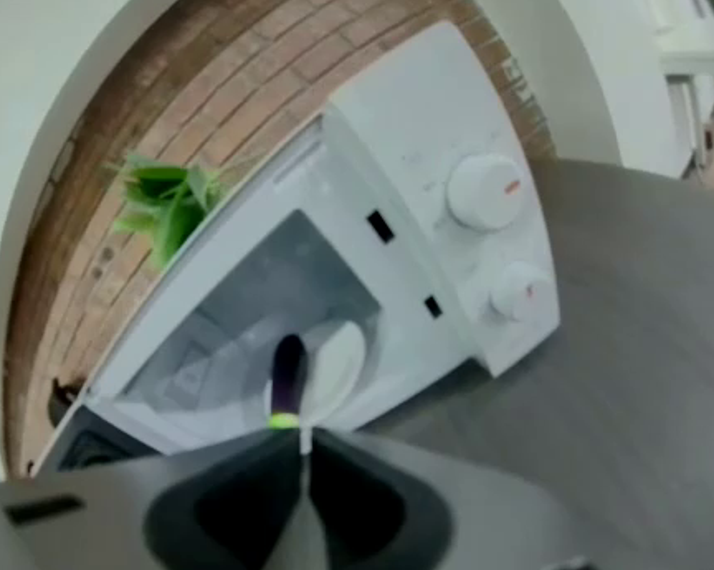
Tell me the distance from the camera to the spot at pixel x=443, y=157. Round it. 12 centimeters
Tell me the distance between the spot at pixel x=156, y=289 and the spot at pixel x=207, y=86. Round it. 48 centimeters
Estimate the depth separation of the spot at pixel x=207, y=86 relative to the spot at pixel x=243, y=189. Round it. 24 centimeters
What's the depth of the spot at pixel x=156, y=289 in this frame? Round it. 14 centimeters
Let me know the depth of the spot at pixel x=172, y=294. Round it. 14 centimeters
